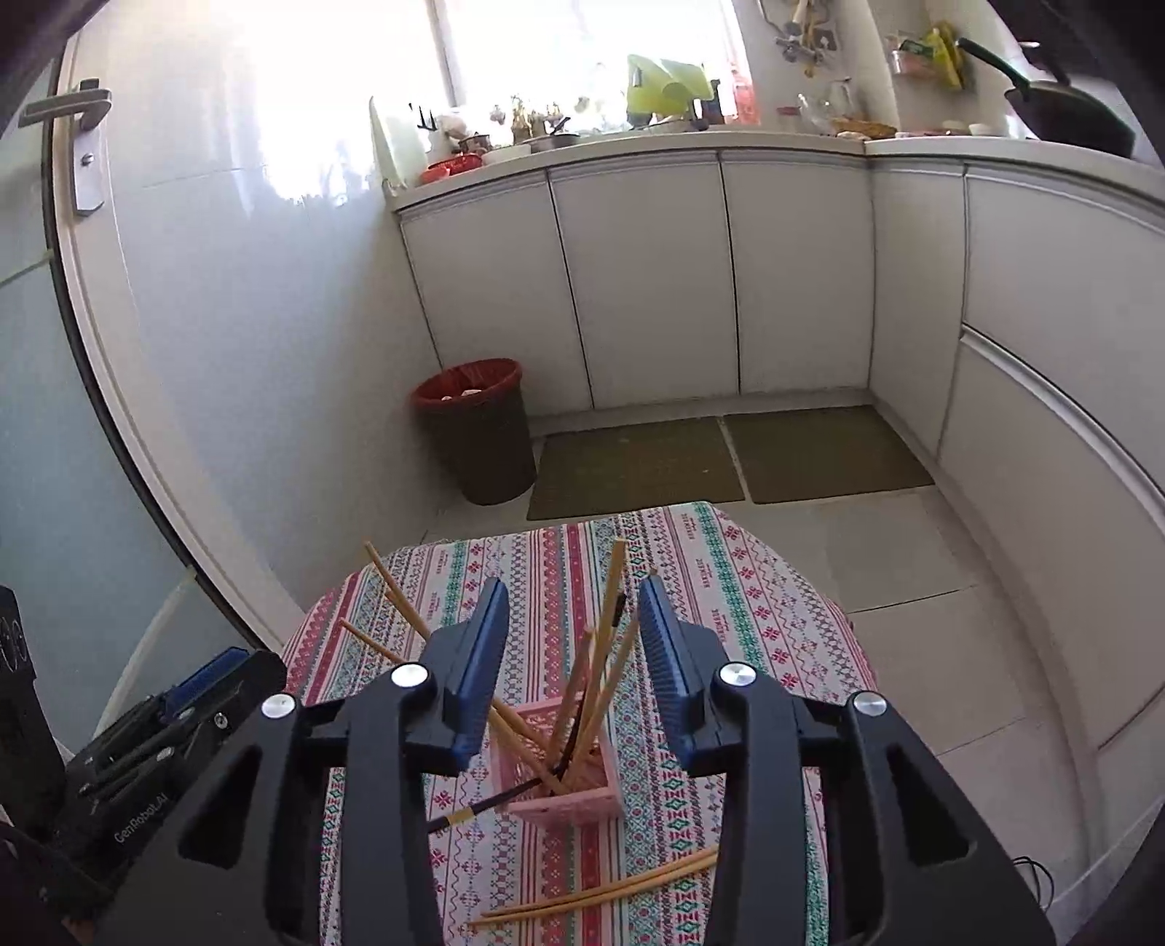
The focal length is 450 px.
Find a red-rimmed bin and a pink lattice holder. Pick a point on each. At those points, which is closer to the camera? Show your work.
Red-rimmed bin: pixel (471, 408), depth ≈ 92.4 cm
Pink lattice holder: pixel (596, 800), depth ≈ 21.5 cm
Comparison: 21.5 < 92.4
Closer: pink lattice holder
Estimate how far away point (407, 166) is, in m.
0.913
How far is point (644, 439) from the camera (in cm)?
120.5
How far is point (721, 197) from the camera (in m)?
0.840
